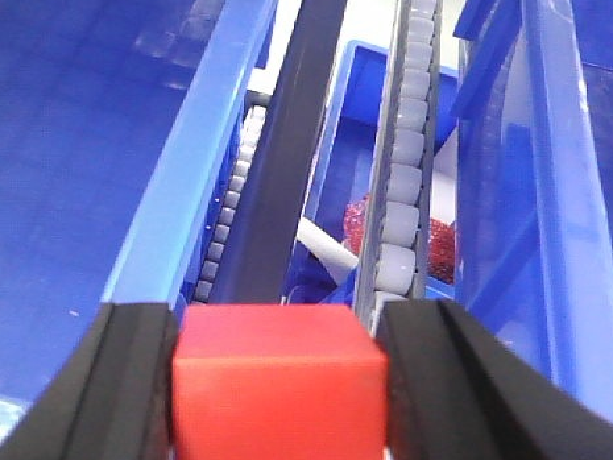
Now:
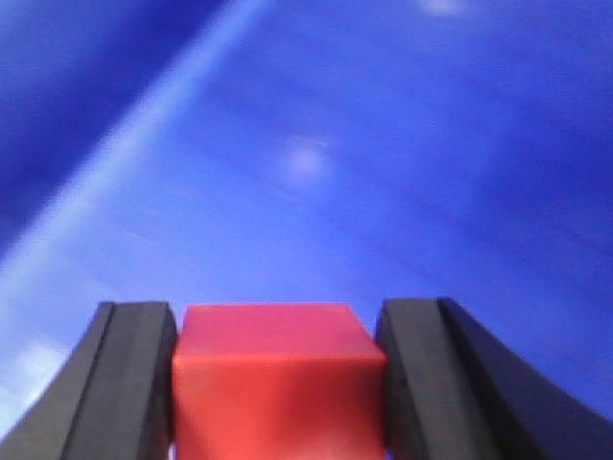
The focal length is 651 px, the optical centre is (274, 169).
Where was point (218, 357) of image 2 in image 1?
moved
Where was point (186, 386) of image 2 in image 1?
moved
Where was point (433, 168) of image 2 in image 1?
[73, 36]
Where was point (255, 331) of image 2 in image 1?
moved
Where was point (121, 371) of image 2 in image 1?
on the gripper
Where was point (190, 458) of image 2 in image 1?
moved
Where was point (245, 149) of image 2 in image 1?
out of view
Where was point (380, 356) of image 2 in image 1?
on the gripper
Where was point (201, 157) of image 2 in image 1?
out of view
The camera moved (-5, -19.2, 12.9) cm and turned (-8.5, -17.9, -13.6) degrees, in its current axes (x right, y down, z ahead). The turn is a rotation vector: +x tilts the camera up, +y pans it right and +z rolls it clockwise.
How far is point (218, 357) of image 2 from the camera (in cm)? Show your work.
Same point in image 1: it moved, so can't triangulate
Depth by eye: about 10.2 cm
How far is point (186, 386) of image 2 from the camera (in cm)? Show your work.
Same point in image 1: it moved, so can't triangulate
Depth by eye: about 10.3 cm
